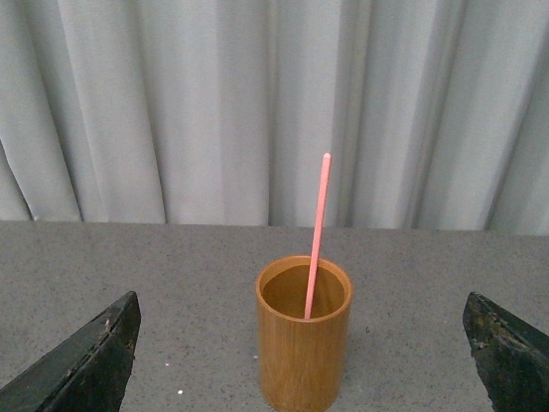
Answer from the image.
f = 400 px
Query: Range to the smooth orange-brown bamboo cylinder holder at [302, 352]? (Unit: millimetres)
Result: About 316 millimetres
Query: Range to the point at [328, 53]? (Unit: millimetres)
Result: About 520 millimetres
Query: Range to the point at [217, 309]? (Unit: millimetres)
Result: About 484 millimetres
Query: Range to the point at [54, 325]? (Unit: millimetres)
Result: About 456 millimetres
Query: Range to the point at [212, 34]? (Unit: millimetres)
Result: About 496 millimetres
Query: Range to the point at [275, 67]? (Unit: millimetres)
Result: About 559 millimetres
